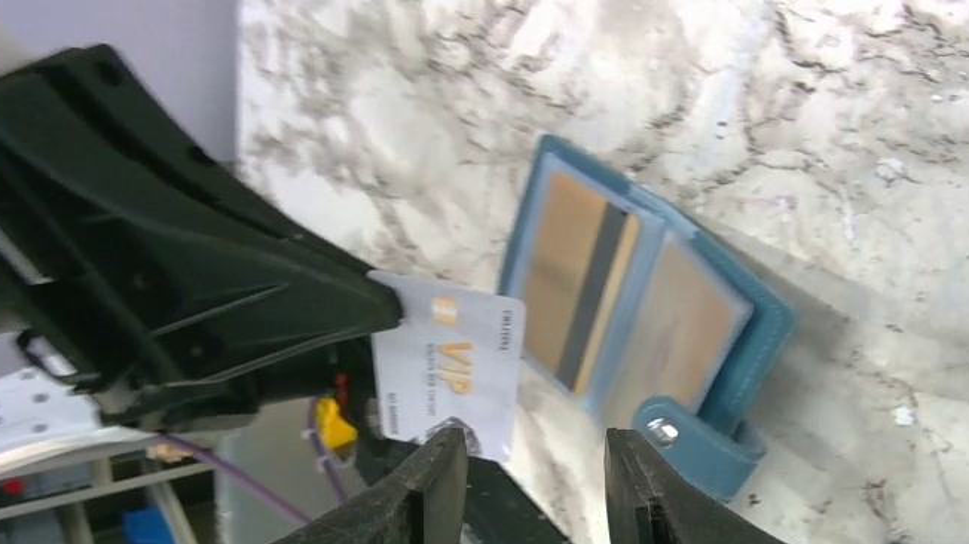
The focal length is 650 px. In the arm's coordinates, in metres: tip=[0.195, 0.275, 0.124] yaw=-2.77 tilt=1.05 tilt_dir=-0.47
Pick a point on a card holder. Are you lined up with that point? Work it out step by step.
Card holder: at (690, 424)
Spot straight below the gripper: (738, 388)
Error right in the image ≈ -0.003 m
Error up in the image ≈ -0.008 m
Image right, in the arm's axes = (cos(yaw), sin(yaw)) = (cos(-2.77), sin(-2.77)) = (-0.932, -0.363)
Image up, in the arm's axes = (-sin(yaw), cos(yaw)) = (0.363, -0.932)
Move = error right × image right + error up × image up = -0.003 × (-0.932, -0.363) + (-0.008) × (0.363, -0.932) = (0.000, 0.009) m
New position = tip + move = (0.195, 0.275) + (0.000, 0.009) = (0.195, 0.284) m
Length of the move = √(0.000² + 0.009²) = 0.009 m
Lined up (within 0.02 m)? 0.009 < 0.02, so yes
